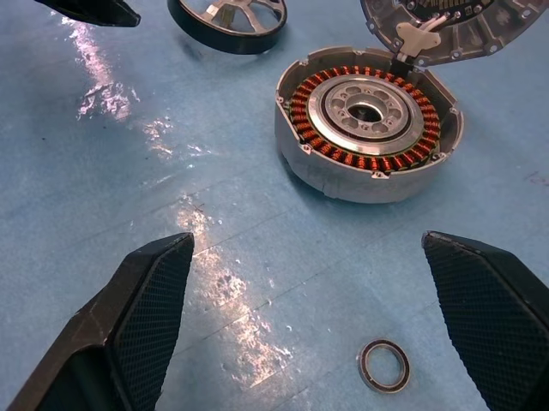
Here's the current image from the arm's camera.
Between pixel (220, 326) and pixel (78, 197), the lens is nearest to pixel (220, 326).
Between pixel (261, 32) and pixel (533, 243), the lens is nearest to pixel (533, 243).
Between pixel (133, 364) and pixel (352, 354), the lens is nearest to pixel (133, 364).
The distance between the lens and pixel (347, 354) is 15 centimetres.
